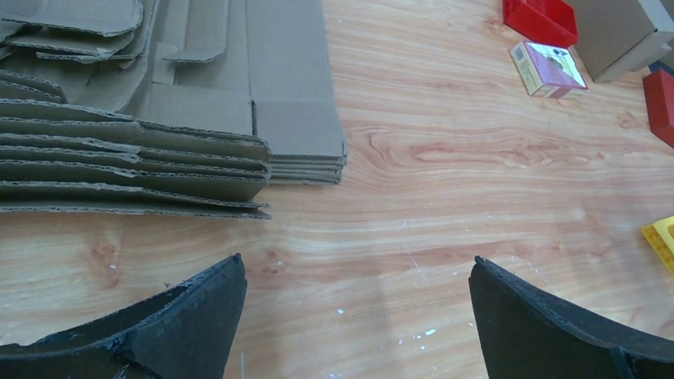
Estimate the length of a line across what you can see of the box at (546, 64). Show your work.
Physical span ≈ 7.4 cm
Endpoints: (537, 43), (561, 98)
Span in the image = √((561 − 537)² + (98 − 43)²) = 60 px
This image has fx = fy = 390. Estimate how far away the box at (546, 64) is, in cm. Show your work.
Distance from the camera = focal length × physical span / span in the image = 390 × 7.4 / 60 = 48.1 cm
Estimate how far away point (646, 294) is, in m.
0.410
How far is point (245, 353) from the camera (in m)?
0.223
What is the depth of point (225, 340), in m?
0.126
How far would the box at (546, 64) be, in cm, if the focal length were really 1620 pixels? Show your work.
Distance from the camera = focal length × physical span / span in the image = 1620 × 7.4 / 60 = 199.8 cm
